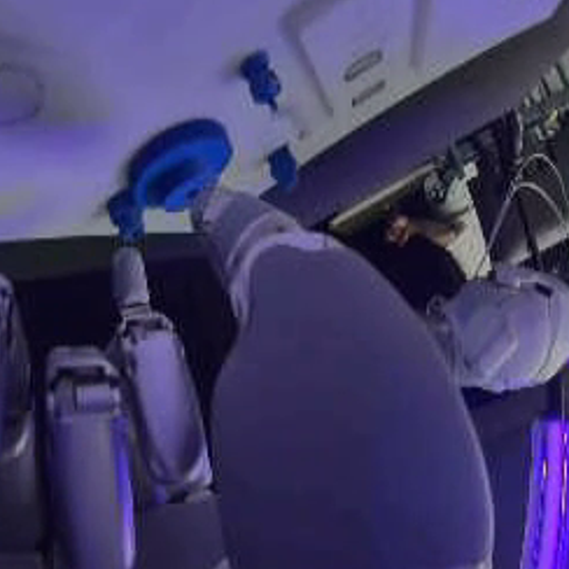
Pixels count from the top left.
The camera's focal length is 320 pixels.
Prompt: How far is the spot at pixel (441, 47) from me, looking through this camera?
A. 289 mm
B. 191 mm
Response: B. 191 mm

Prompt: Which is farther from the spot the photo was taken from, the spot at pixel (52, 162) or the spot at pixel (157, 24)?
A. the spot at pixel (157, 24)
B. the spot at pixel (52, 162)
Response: B. the spot at pixel (52, 162)

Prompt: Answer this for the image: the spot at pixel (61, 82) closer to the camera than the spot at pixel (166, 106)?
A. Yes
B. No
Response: A. Yes

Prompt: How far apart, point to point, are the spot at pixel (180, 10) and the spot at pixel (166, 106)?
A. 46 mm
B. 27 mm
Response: A. 46 mm

